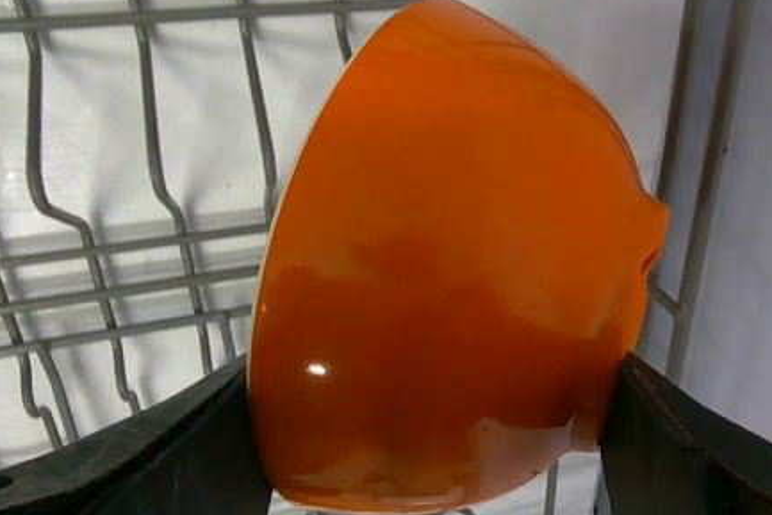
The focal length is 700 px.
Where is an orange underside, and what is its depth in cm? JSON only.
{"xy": [464, 243], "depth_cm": 11.2}
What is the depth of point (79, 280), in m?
0.231
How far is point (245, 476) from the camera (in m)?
0.118
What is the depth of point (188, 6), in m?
0.204
